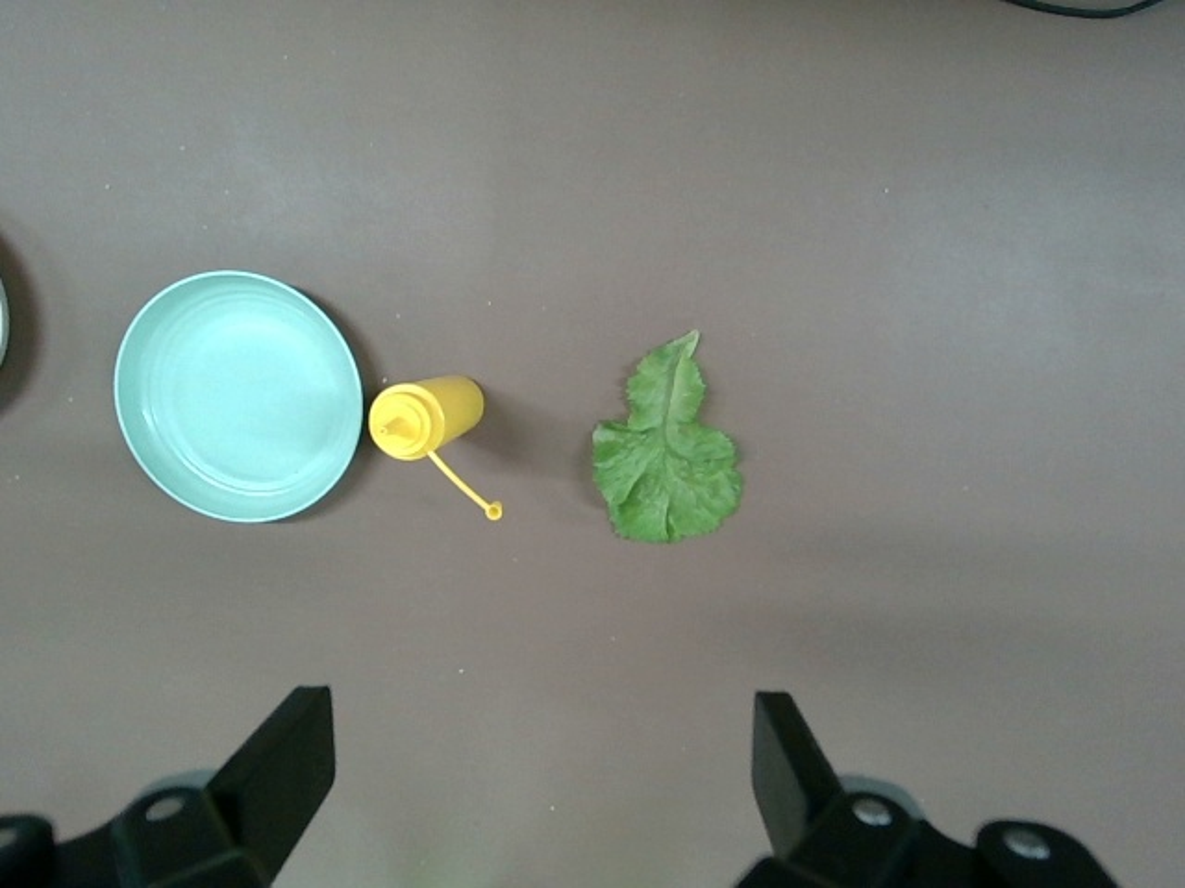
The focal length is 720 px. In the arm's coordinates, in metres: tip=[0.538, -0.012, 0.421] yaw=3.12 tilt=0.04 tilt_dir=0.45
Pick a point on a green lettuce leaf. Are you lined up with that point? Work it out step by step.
Green lettuce leaf: pixel (669, 480)
Spot straight below the gripper: (597, 451)
Error right in the picture ≈ 0.058 m
Error up in the picture ≈ -0.023 m
Picture right, in the arm's axes = (cos(yaw), sin(yaw)) = (cos(3.12), sin(3.12)) = (-1.000, 0.022)
Picture up, in the arm's axes = (-sin(yaw), cos(yaw)) = (-0.022, -1.000)
Move = error right · picture right + error up · picture up = 0.058 · (-1.000, 0.022) + (-0.023) · (-0.022, -1.000) = (-0.057, 0.024) m
Target = tip + move = (0.538, -0.012) + (-0.057, 0.024) = (0.481, 0.012) m
Distance to move = √((-0.057)² + 0.024²) = 0.062 m
Lined up (within 0.02 m)? 0.062 ≥ 0.02, so no
